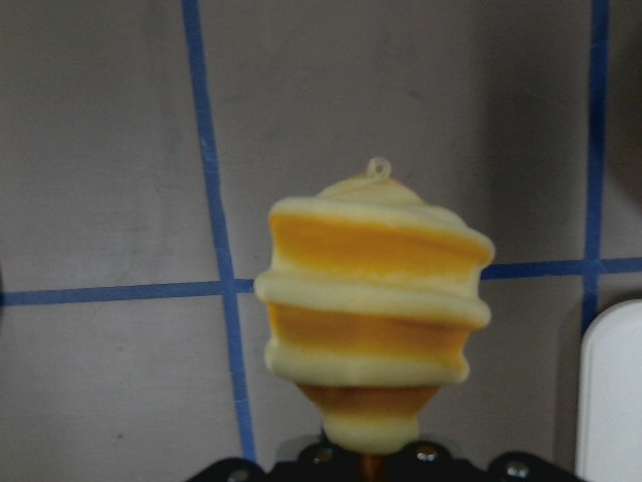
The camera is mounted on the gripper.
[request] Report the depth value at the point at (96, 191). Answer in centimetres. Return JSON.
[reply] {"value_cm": 31.2}
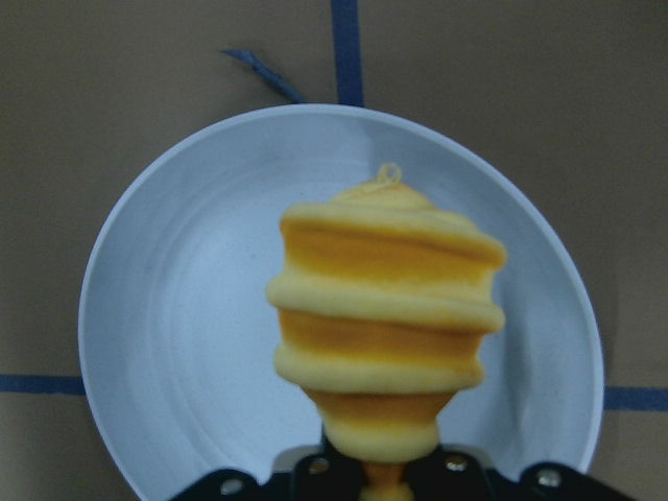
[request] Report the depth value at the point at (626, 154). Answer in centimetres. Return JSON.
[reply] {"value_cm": 17.0}
